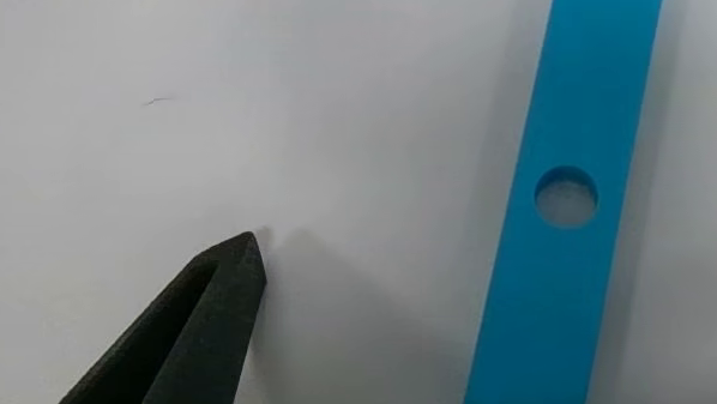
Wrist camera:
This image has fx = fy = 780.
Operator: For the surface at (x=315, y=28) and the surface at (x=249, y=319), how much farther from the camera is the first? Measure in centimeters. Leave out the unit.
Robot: 2.8
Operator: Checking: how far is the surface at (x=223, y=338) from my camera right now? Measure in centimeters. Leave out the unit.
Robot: 11.3
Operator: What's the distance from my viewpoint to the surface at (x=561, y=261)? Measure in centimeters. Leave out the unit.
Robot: 12.1
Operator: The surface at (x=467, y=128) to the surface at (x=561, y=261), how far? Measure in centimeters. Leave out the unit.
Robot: 3.3
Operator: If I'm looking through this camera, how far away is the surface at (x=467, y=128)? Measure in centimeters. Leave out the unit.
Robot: 14.2
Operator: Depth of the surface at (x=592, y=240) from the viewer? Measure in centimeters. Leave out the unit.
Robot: 12.1
